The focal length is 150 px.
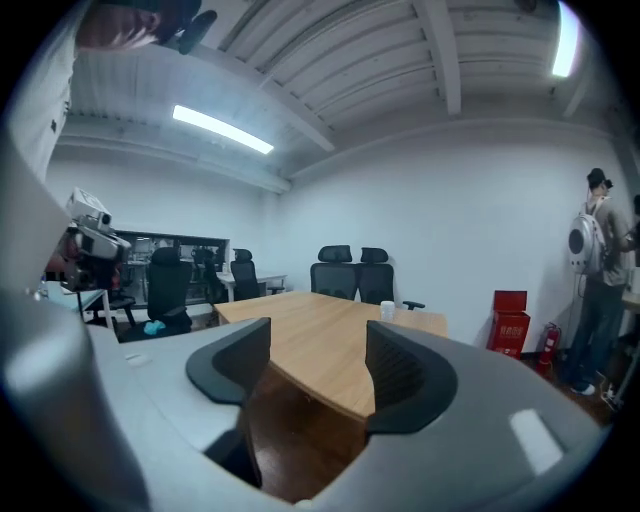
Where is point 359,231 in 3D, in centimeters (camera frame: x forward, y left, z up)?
(137.9, -35.7, 21.0)

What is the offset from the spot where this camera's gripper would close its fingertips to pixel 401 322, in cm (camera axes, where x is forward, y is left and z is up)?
(40.7, -31.6, -21.2)

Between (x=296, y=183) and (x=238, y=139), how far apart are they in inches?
41.32

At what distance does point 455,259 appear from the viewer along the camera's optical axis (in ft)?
2.898

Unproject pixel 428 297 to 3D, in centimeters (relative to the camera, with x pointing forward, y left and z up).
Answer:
(100.1, -82.8, -33.8)

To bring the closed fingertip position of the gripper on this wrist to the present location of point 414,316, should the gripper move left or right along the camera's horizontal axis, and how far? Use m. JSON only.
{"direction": "right", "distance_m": 0.409}

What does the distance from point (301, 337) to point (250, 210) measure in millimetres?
2148

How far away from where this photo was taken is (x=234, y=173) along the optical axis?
1563 millimetres

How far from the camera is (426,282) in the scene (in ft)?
3.328

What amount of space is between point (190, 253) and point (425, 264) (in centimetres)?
242.9

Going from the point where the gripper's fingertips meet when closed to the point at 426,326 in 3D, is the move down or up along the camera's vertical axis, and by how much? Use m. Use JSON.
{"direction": "down", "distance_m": 0.214}

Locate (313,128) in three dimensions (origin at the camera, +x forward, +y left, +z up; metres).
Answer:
(1.171, 0.074, 1.173)

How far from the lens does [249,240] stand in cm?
211.7

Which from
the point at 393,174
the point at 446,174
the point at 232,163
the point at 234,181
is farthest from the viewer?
the point at 234,181

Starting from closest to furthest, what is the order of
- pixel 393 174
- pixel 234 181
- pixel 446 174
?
pixel 446 174 → pixel 393 174 → pixel 234 181

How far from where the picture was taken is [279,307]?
0.701 m

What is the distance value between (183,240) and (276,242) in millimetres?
1238

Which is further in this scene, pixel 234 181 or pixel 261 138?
pixel 234 181

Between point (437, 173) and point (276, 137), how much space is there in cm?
169.2

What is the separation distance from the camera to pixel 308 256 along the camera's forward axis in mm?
1787

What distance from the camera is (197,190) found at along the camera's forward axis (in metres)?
1.492

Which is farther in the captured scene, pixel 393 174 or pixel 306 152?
pixel 306 152

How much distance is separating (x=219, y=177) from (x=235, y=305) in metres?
1.922

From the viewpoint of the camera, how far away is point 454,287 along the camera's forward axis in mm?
881

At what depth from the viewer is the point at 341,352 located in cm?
36.7

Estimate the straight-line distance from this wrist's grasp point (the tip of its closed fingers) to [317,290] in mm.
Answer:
1009

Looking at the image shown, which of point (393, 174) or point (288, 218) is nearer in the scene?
point (393, 174)
